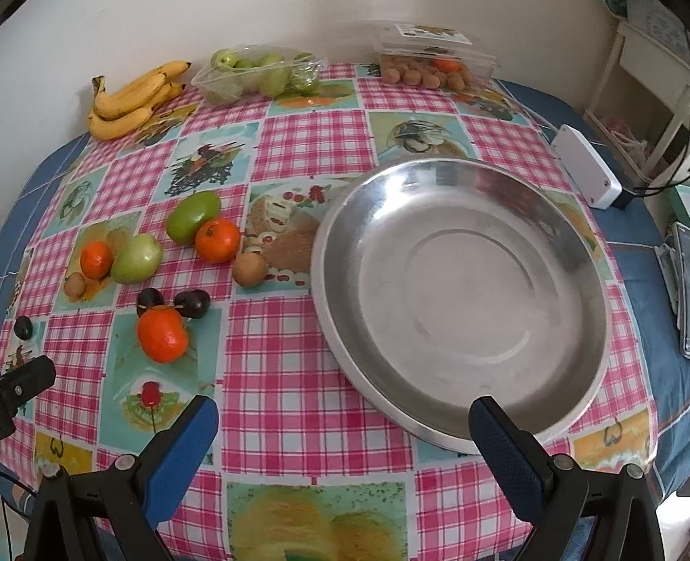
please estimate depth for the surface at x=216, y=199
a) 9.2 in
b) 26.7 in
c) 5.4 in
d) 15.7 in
a
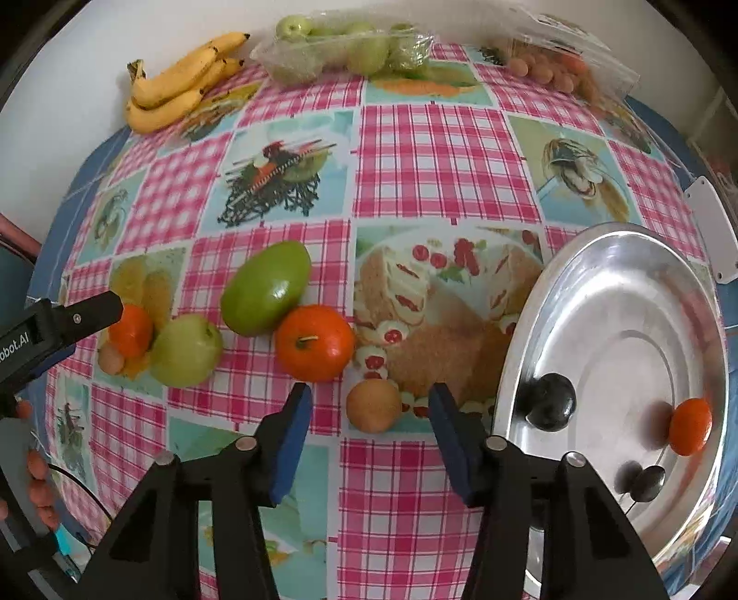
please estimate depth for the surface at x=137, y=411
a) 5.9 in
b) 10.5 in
a
